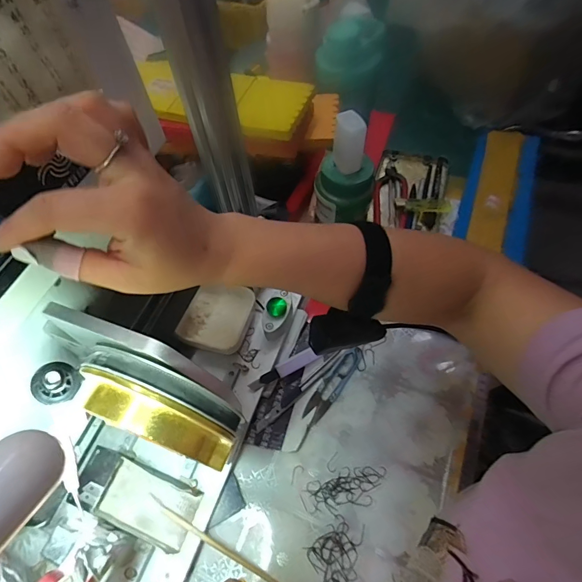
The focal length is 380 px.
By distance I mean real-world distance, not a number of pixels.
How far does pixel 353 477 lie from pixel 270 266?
23.7cm

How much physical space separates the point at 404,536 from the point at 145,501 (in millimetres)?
243

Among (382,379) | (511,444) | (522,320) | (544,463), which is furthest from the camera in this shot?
(511,444)

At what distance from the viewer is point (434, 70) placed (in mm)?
583

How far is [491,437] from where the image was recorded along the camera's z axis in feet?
1.64

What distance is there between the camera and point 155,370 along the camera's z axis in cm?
22.9

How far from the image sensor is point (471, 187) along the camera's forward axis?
1.694ft

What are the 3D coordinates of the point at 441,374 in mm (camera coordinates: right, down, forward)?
(164, 92, 415)

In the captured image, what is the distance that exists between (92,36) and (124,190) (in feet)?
0.48

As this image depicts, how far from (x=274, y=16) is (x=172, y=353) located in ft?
1.54

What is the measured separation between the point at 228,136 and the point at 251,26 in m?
0.51

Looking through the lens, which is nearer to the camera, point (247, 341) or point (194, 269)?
point (194, 269)

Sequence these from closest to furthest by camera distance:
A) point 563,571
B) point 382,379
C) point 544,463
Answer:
point 563,571, point 544,463, point 382,379

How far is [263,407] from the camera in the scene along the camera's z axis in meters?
0.41

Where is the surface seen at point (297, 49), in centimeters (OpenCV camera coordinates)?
(0.7, -31.4, 49.9)

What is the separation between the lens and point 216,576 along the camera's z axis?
0.34 m

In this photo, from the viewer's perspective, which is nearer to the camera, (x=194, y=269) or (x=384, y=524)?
(x=194, y=269)

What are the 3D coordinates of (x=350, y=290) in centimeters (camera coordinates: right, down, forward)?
(4.6, 0.0, 29.9)

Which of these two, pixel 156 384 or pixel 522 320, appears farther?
pixel 522 320

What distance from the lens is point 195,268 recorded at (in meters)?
0.24

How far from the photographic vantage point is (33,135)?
6.91 inches

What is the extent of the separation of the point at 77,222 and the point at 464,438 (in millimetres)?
390

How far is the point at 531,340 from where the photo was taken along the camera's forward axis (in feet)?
0.90
